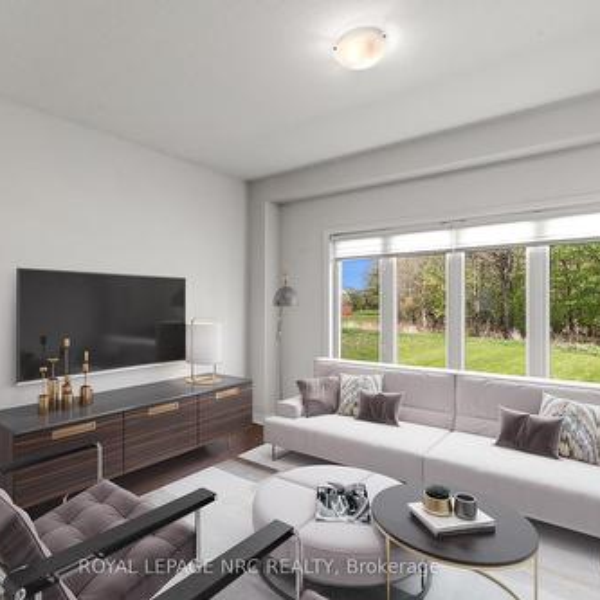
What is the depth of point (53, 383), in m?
2.934
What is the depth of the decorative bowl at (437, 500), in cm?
181.2
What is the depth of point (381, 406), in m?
3.365
